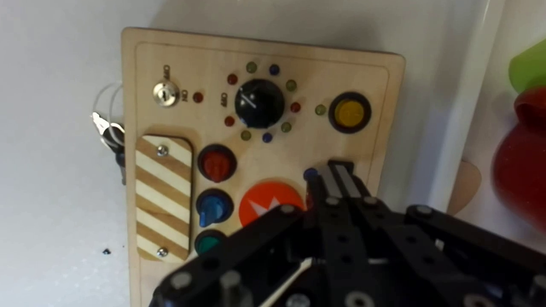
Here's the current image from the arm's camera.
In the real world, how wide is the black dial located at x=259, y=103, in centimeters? That'd be about 2.7 centimeters.
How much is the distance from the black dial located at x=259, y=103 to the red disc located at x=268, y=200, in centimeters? My estimate is 5.9 centimeters.
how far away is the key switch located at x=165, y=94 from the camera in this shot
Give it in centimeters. Estimated at 16.9 centimeters.
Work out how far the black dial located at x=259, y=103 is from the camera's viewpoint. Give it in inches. Estimated at 6.4 inches.
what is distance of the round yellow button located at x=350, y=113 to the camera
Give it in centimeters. The camera is 16.9 centimeters from the round yellow button located at x=350, y=113.
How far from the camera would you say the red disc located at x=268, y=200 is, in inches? I'd say 7.3 inches.
